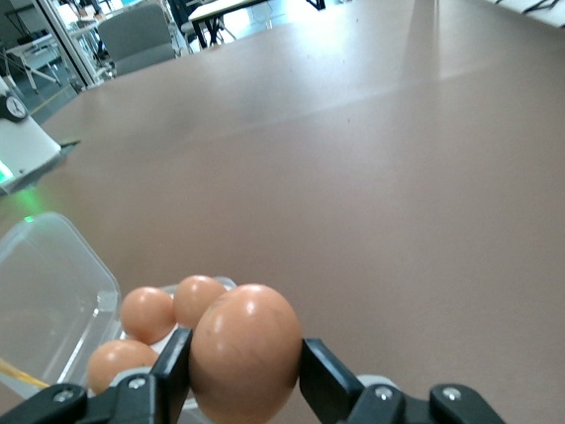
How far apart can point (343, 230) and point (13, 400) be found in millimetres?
314

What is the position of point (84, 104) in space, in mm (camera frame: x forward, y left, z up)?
(1147, 601, 326)

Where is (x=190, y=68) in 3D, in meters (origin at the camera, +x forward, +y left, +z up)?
(1.096, 0.265, 0.412)

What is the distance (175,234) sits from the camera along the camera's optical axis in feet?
1.433

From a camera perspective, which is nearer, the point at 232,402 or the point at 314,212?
the point at 232,402

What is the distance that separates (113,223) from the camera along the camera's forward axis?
1.642 feet

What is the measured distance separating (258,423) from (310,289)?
0.181m

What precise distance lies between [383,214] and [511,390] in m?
0.180

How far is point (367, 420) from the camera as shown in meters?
0.097

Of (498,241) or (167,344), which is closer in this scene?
(167,344)

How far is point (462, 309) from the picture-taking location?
26.0 cm

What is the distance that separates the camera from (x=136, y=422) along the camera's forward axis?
0.092m

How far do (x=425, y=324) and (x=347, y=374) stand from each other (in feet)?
0.534

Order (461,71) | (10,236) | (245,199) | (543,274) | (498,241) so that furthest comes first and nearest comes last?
(461,71) → (245,199) → (498,241) → (543,274) → (10,236)

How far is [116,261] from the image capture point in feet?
1.405

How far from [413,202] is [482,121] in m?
0.163

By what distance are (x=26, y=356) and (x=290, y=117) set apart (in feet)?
1.570

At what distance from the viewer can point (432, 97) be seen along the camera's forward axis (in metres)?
0.520

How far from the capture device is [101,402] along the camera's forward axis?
11.2 cm

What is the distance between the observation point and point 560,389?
0.206 metres

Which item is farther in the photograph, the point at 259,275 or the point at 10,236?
the point at 259,275

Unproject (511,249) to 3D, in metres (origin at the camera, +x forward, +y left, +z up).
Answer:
(0.288, -0.172, -0.028)

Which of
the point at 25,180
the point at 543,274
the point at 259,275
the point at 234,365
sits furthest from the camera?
the point at 25,180
